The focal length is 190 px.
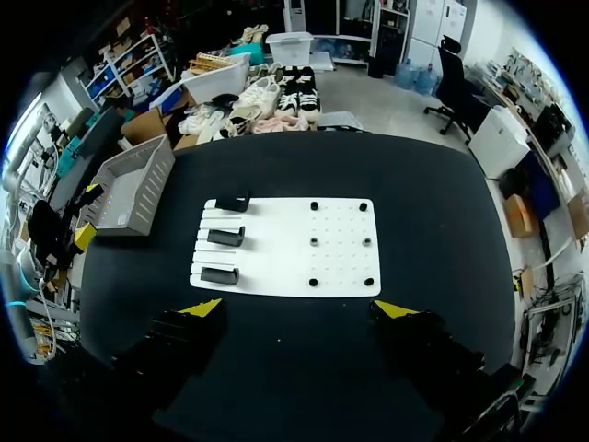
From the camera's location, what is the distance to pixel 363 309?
255 mm

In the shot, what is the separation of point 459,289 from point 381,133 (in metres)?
1.63

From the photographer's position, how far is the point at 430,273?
265mm

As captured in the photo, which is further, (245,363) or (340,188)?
(340,188)

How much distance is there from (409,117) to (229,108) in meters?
1.83

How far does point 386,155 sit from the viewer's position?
0.36m

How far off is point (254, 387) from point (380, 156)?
483mm

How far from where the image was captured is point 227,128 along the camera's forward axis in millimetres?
673

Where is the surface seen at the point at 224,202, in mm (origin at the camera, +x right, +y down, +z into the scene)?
(-123, -48, 302)

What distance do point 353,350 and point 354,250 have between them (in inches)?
5.97

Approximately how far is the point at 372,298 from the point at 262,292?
0.529 ft

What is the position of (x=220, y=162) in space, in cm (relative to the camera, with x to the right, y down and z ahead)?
(-17.1, -15.1, 38.3)

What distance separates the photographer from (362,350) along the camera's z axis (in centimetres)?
23.3

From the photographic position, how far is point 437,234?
0.29 m

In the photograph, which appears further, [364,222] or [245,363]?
[364,222]

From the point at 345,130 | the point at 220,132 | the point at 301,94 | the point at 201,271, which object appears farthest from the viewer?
the point at 345,130

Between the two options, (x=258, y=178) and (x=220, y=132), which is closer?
(x=258, y=178)

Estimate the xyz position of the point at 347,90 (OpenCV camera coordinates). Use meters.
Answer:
(0.572, -1.649, 1.789)

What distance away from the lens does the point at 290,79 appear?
84.8cm

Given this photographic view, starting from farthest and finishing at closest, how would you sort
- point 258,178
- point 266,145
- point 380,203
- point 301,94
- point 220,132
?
1. point 301,94
2. point 220,132
3. point 266,145
4. point 258,178
5. point 380,203

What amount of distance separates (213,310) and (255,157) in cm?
35.7

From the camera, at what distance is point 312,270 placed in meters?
0.28

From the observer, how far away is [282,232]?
301 mm
